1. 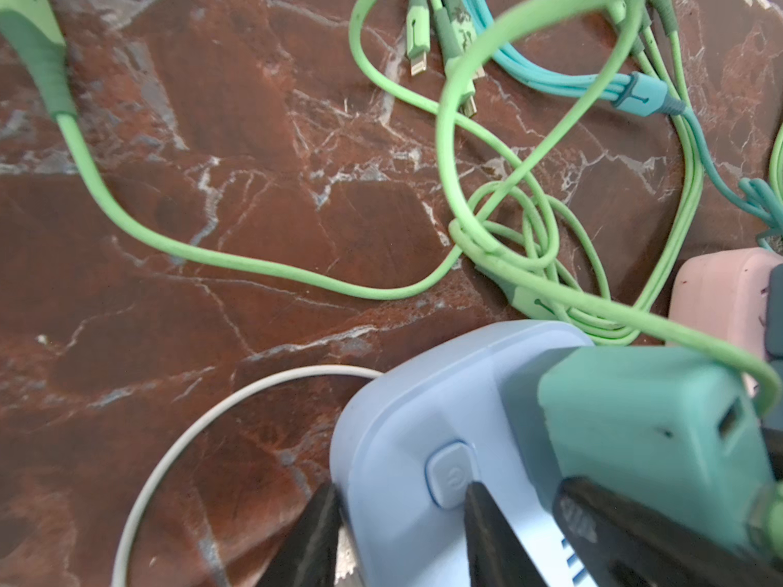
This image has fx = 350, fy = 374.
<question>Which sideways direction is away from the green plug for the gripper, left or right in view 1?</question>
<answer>Right.</answer>
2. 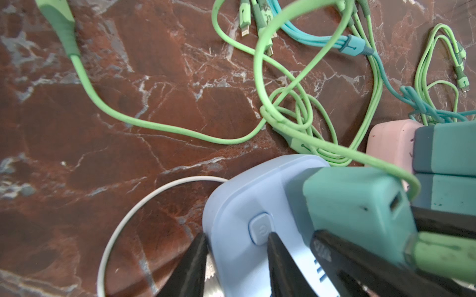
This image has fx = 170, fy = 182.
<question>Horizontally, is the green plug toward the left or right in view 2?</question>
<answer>Left.</answer>
